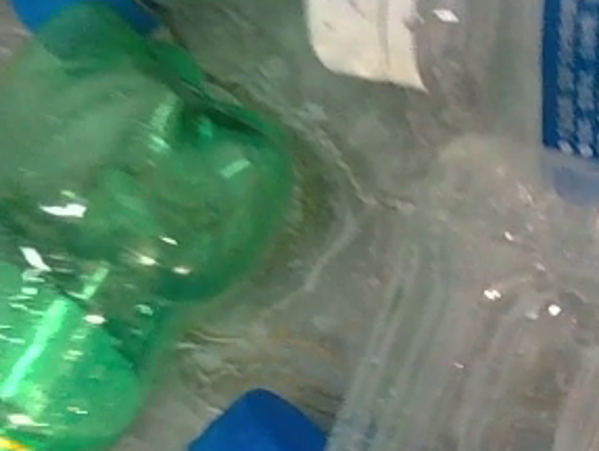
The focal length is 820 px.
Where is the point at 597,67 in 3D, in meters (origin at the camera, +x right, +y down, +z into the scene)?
(0.039, -0.021, 0.104)

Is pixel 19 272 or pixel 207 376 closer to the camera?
pixel 19 272

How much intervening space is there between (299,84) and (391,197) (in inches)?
1.40

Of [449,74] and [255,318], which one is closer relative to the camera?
[449,74]

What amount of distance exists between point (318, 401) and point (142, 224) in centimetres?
6.1

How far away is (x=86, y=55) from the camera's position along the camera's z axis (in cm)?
15.3

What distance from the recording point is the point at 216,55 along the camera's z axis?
0.20 metres

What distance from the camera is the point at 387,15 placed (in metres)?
0.13

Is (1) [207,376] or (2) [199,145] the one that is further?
(1) [207,376]

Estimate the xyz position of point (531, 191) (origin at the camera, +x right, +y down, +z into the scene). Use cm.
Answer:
(3.3, -0.5, 11.3)

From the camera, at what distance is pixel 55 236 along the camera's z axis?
14.6 centimetres

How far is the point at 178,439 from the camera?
193mm

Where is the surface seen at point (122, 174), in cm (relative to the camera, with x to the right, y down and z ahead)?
(-3.0, -0.9, 14.2)

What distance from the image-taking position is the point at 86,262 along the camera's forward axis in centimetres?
14.7

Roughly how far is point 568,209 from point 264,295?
3.59 inches

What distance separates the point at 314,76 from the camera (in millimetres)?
189

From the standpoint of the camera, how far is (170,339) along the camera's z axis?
6.48 inches

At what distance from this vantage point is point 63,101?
0.489 ft

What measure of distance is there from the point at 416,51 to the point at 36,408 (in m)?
0.09

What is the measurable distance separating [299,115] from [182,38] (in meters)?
0.04

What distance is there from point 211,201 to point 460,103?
0.196 feet
